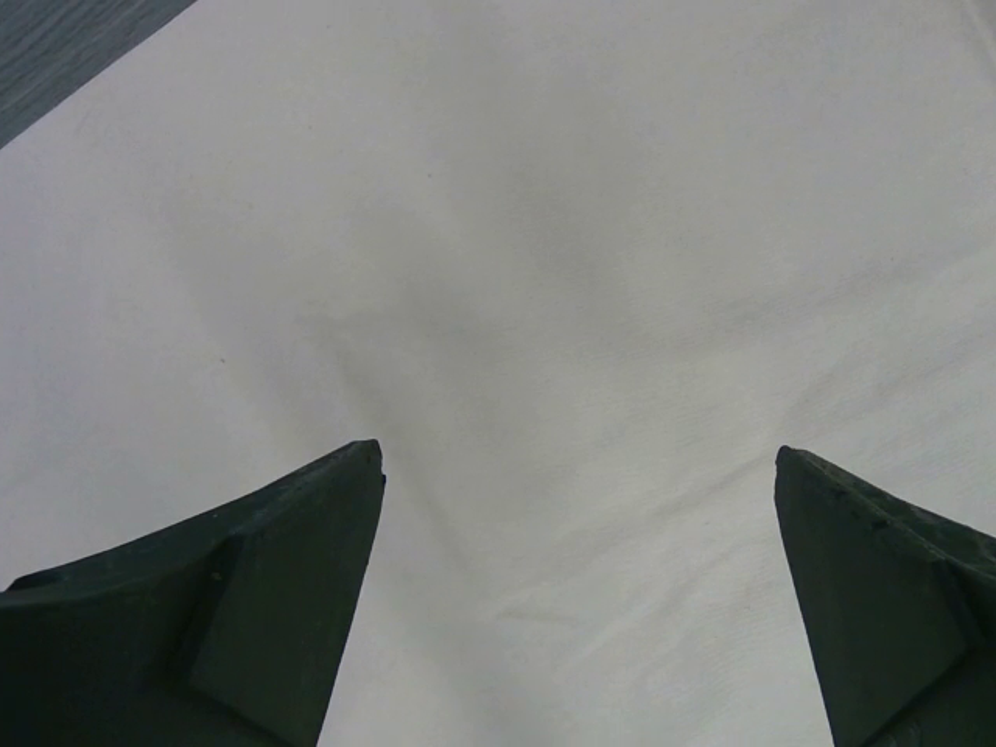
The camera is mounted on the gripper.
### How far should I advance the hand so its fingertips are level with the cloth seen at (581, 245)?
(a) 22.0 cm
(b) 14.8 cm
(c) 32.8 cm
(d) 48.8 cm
b

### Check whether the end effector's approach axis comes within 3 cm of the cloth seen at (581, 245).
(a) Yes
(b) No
b

